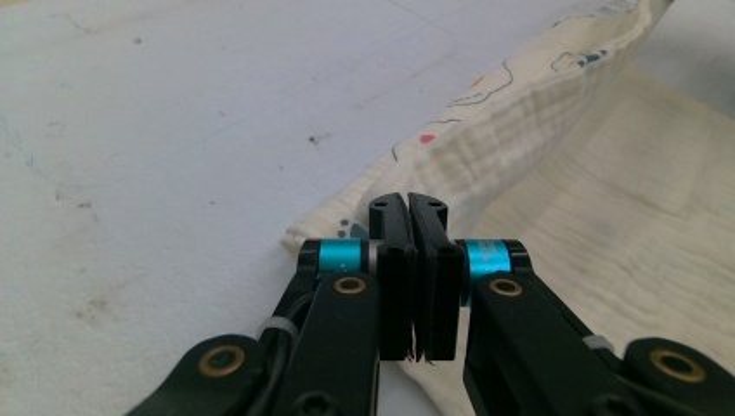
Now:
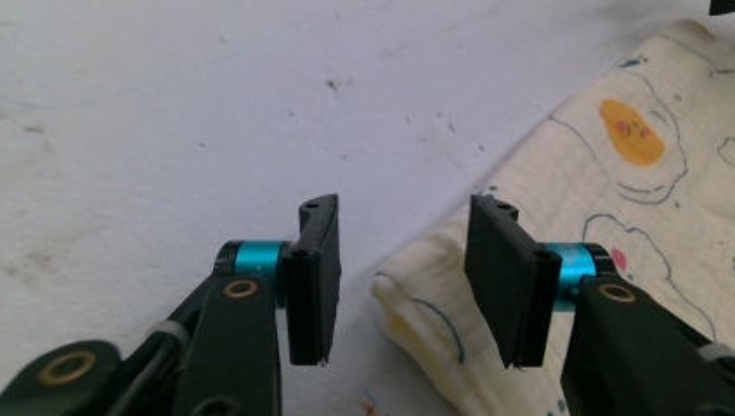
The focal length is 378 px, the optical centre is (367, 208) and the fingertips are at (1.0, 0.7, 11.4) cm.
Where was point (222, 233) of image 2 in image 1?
[233, 270]
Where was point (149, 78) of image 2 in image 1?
[167, 153]
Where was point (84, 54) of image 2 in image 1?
[115, 140]
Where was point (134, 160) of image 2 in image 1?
[161, 220]
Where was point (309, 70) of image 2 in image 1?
[293, 130]
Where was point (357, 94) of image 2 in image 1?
[334, 145]
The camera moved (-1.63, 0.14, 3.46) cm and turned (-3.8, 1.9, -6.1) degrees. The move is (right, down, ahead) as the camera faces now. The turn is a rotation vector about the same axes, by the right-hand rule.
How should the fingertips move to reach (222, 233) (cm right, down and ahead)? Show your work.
In image 1: (233, 270)
Lens distortion: small
With the camera's turn undone = (233, 270) rotated by (3.8, -1.9, 6.1) degrees = (215, 230)
Shift in x = 215 − 222 = -7 px, too small to triangulate
Depth by eye ≈ 12.7 cm
Right of the camera = (x − centre x) × depth ÷ focal length = (222 − 367) × 12.7 ÷ 378 = -4.9 cm
Down from the camera = (y − centre y) × depth ÷ focal length = (233 − 208) × 12.7 ÷ 378 = 0.8 cm
Offset = (right, down, depth) − fingertips = (-4.9, 0.8, 12.7) − (1.0, 0.7, 11.4) = (-5.9, 0.1, 1.3) cm
Between the fingers? no
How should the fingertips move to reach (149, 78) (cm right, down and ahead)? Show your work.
In image 1: (167, 153)
Lens distortion: small
With the camera's turn undone = (167, 153) rotated by (3.8, -1.9, 6.1) degrees = (156, 103)
Shift in y = 103 − 78 = 25 px
Pixels from centre = 103 − 208 = -105 px
Depth = (focal length × move down − pixels from centre × move ahead) ÷ shift = (378 × 0.14 − (-105) × 3.46) ÷ 25 = (52.92 − (-363.3)) ÷ 25 = 416.22 ÷ 25 = 16.6 cm
Right of the camera = (x − centre x) × depth ÷ focal length = (149 − 367) × 16.6 ÷ 378 = -9.6 cm
Down from the camera = (y − centre y) × depth ÷ focal length = (78 − 208) × 16.6 ÷ 378 = -5.7 cm
Offset = (right, down, depth) − fingertips = (-9.6, -5.7, 16.6) − (1.0, 0.7, 11.4) = (-10.6, -6.4, 5.2) cm
Between the fingers? no
